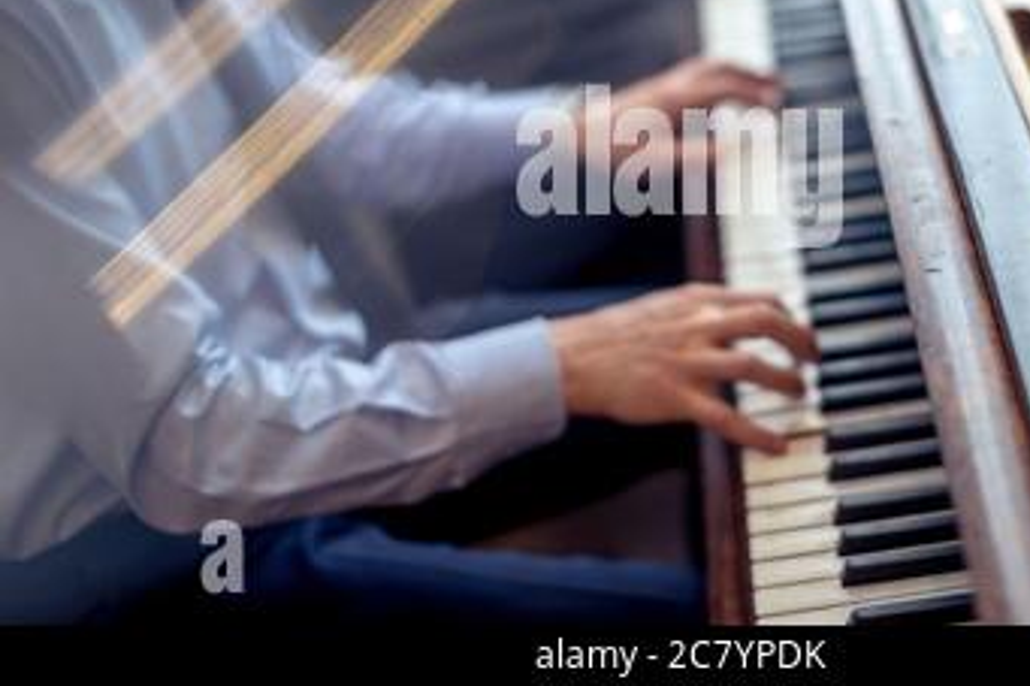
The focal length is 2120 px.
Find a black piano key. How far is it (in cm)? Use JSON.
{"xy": [904, 563], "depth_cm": 149.9}
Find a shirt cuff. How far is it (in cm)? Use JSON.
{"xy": [502, 394], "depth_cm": 163.7}
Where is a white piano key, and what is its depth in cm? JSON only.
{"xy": [850, 596], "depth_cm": 149.7}
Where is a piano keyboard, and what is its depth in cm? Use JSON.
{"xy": [865, 373], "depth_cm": 166.5}
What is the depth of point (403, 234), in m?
1.95
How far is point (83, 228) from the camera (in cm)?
147.2
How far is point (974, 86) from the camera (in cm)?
154.8
